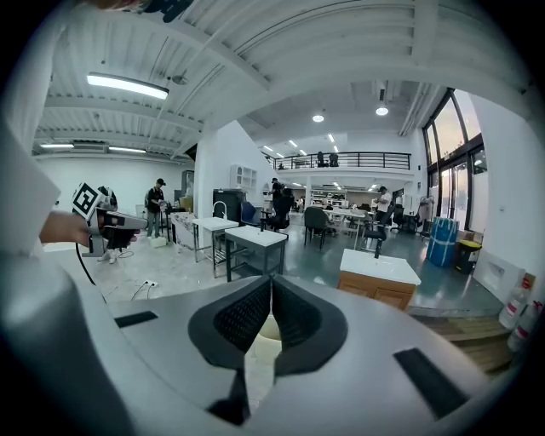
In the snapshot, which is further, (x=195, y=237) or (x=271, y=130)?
(x=271, y=130)

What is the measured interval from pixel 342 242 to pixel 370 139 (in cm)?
545.6

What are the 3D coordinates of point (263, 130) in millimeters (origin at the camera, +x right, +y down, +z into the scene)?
(-592, -4971, 6835)

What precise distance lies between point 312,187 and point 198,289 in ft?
22.259

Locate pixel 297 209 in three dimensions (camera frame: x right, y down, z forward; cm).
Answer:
(142.1, -34.2, 754.4)

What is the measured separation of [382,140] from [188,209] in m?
7.963

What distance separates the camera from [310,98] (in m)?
4.239

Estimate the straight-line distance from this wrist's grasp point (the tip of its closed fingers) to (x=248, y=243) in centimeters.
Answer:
129.7

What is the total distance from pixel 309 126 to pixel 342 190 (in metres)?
3.676

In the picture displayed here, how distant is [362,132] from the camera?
15.936 ft

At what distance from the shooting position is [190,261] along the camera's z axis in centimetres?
208.9

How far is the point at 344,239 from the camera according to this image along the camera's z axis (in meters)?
3.012

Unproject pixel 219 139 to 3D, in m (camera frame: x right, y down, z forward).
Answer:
(-1.533, -2.138, 3.192)

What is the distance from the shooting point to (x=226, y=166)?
3509 millimetres

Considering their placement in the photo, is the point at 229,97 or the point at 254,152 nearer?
the point at 229,97

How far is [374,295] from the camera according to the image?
687 millimetres

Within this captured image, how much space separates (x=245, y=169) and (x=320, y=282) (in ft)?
12.491

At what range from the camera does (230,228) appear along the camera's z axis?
6.116 feet

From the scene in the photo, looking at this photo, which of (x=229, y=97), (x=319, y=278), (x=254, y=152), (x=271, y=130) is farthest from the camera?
(x=271, y=130)

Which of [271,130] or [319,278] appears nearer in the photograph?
[319,278]

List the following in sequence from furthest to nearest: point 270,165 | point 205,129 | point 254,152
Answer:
point 270,165, point 254,152, point 205,129

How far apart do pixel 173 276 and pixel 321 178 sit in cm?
690.2

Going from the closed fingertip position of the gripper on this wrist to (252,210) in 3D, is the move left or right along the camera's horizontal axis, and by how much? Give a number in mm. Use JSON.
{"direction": "left", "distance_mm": 441}

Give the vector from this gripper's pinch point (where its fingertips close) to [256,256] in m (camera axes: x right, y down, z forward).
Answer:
(-0.219, 0.510, 1.570)

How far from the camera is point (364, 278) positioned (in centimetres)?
73.1

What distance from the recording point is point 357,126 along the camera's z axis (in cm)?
470.8

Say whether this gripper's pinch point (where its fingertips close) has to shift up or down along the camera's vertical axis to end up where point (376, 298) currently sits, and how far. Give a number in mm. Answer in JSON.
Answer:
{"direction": "down", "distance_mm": 541}
